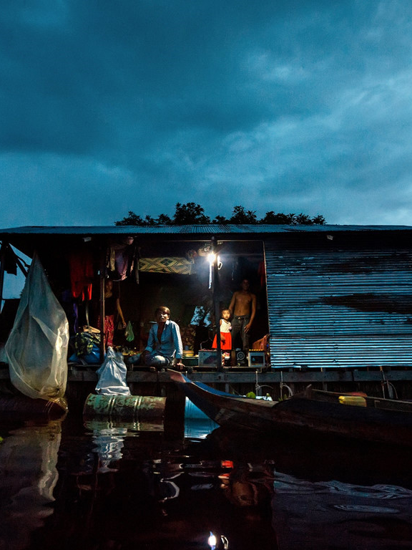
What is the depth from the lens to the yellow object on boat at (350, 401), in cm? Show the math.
Edges: (338, 399), (366, 401)
Physical span across the view ≈ 39.1 cm
Apparent span = sqrt((366 - 338)^2 + (401 - 399)^2) = 28 px
Focal length ≈ 360 px
Distance = focal length * physical span / apparent span = 360 * 39.1 / 28 = 502.7 cm
